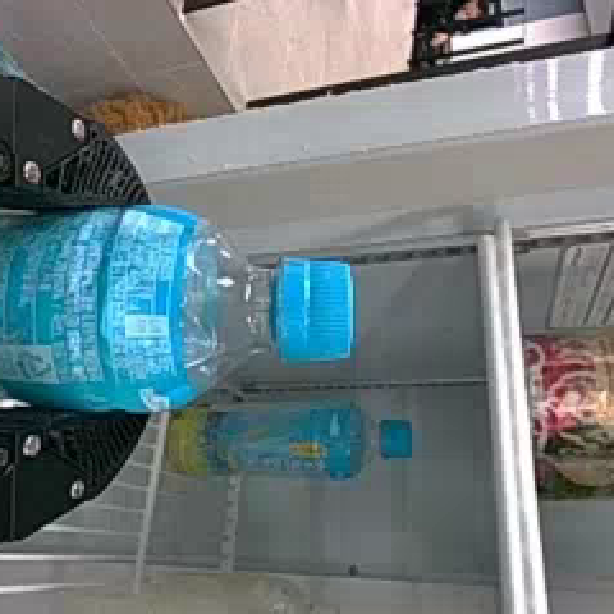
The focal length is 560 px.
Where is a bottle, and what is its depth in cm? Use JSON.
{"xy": [95, 310], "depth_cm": 14.1}
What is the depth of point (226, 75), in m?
1.193
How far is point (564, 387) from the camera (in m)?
0.257
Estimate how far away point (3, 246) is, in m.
0.149
